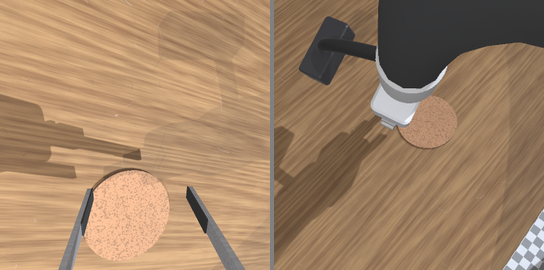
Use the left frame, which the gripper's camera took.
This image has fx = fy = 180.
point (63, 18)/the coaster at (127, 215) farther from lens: the coaster at (127, 215)
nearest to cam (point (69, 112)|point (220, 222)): point (69, 112)
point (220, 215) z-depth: 24 cm
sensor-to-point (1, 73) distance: 14 cm
